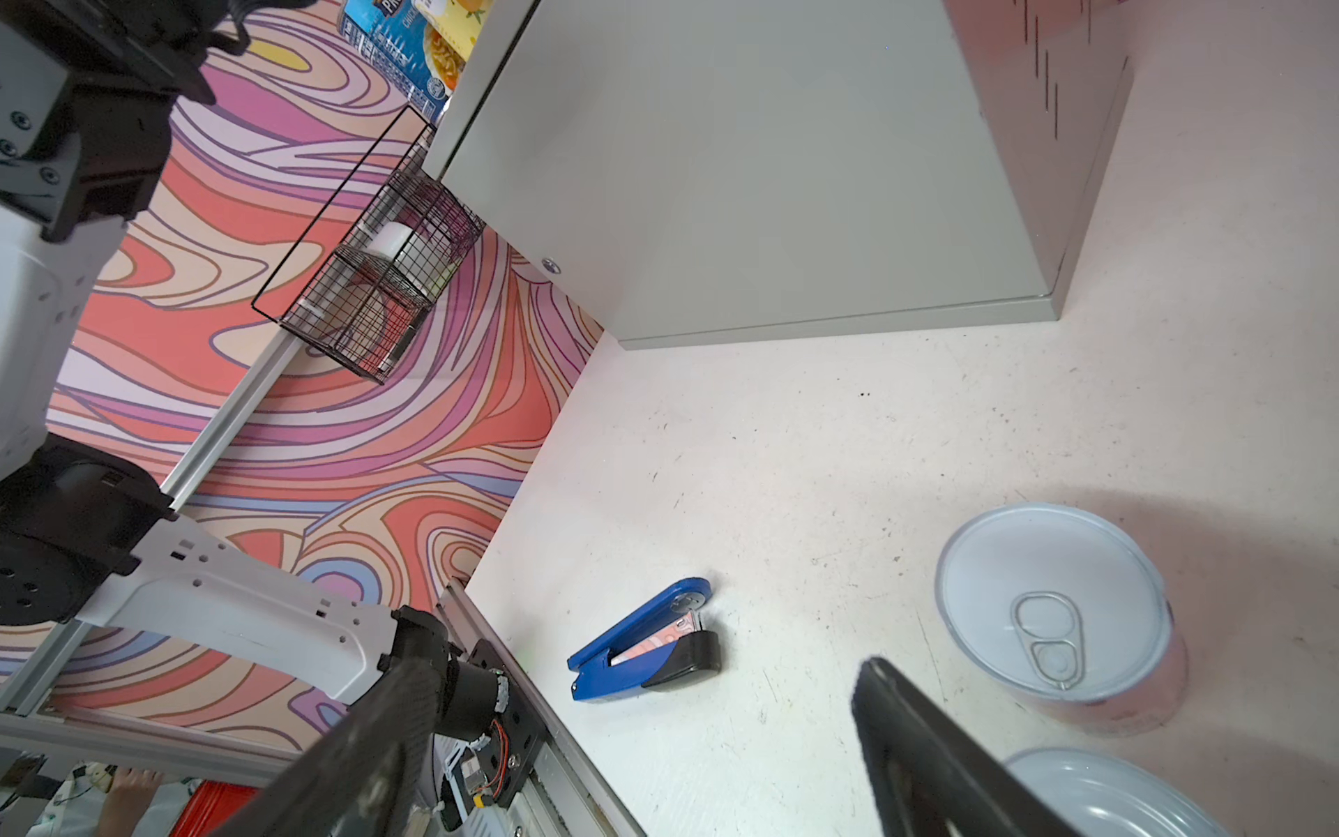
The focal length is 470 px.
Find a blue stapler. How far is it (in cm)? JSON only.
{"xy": [685, 660], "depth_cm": 33.6}
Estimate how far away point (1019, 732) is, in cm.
21.9
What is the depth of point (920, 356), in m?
0.357
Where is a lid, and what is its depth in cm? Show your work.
Pixel: (1048, 588)
Endpoints: (1021, 688), (1088, 512)
Size in pixels = √((1088 − 1021)² + (688 − 512)²) = 188 px
Real size ≈ 7.2 cm
Depth = focal length × real size ÷ size in pixels = 470 × 7.2 ÷ 188 = 18.0 cm
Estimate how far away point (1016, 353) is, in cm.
30.7
